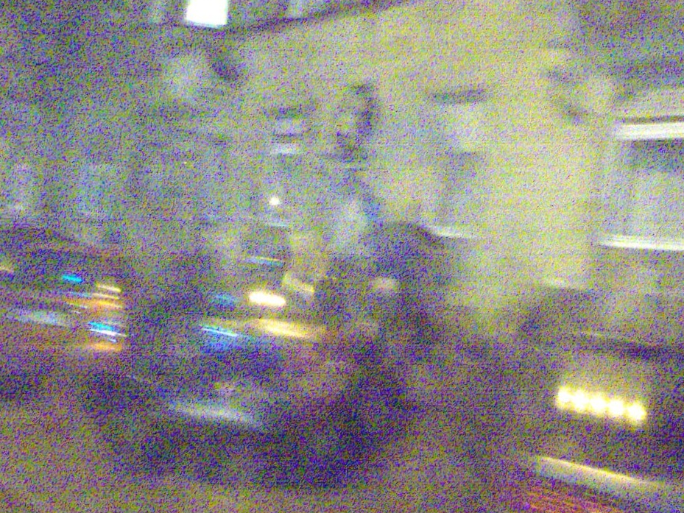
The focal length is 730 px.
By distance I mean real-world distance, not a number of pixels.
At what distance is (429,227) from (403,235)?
2.18 m

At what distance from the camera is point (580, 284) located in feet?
29.9

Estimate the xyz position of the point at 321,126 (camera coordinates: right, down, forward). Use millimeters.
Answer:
(-336, -2194, 13085)

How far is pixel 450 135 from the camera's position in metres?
11.2

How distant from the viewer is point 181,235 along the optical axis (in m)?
16.2

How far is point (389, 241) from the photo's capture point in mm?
9144

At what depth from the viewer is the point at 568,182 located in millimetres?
9381

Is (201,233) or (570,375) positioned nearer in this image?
(570,375)

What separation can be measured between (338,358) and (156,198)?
13685 millimetres

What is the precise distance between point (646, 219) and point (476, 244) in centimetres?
237

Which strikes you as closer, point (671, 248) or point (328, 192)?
point (671, 248)

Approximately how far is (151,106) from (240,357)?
1237cm

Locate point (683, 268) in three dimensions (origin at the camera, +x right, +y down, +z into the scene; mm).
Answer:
(3991, 125, 8115)

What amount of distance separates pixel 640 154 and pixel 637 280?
191 centimetres

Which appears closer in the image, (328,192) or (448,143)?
(448,143)

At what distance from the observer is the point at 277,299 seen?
4965mm

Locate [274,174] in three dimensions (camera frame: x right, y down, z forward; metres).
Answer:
(-1.28, -1.55, 14.64)

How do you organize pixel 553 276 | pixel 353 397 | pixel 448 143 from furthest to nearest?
pixel 448 143
pixel 553 276
pixel 353 397

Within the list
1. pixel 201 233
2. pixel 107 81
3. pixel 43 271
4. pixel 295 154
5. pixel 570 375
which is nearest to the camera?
pixel 570 375

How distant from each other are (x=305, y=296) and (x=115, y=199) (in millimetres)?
14688

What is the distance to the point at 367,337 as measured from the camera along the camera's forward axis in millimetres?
5403

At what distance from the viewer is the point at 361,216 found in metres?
13.6

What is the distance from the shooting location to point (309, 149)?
1330 cm
